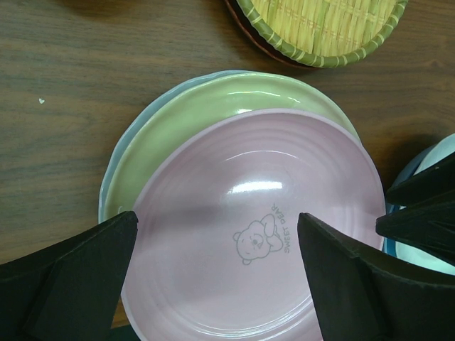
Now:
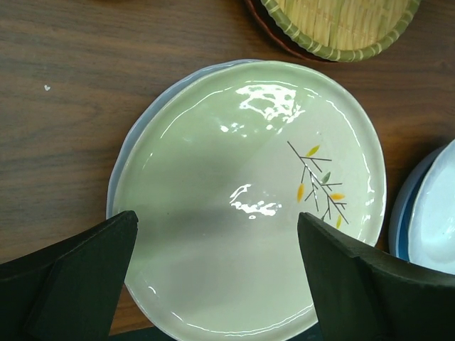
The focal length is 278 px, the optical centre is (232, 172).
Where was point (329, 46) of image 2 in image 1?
[313, 53]
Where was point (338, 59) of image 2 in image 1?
[321, 65]
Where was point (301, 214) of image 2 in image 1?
on the gripper
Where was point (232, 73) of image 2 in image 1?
[214, 85]
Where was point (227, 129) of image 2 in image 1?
moved
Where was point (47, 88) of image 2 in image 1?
[41, 101]
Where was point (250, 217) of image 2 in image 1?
moved
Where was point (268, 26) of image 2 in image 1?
[252, 35]
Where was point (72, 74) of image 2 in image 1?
[65, 87]
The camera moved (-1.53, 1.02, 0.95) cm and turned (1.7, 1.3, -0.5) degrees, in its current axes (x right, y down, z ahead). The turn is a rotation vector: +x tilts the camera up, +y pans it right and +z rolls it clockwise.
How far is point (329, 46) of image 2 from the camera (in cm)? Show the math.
Match in image 1: (313, 53)
Lens distortion: small
Without the rotation = (313, 53) rotated by (-1.7, -1.3, 0.5) degrees = (306, 64)
Shift in x = 306 − 329 = -23 px
Pixels from centre = 306 − 232 = 74 px
Depth = (focal length × move right − pixels from centre × move ahead) / shift = (278 × (-1.53) − 74 × 0.95) / (-23) = (-425.34 − 70.3) / (-23) = -495.64 / (-23) = 21.5 cm
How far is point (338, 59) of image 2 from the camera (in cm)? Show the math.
Match in image 1: (321, 65)
Lens distortion: small
Without the rotation = (321, 65) rotated by (-1.7, -1.3, 0.5) degrees = (314, 76)
Shift in x = 314 − 338 = -24 px
Pixels from centre = 314 − 232 = 82 px
Depth = (focal length × move right − pixels from centre × move ahead) / shift = (278 × (-1.53) − 82 × 0.95) / (-24) = (-425.34 − 77.9) / (-24) = -503.24 / (-24) = 21.0 cm
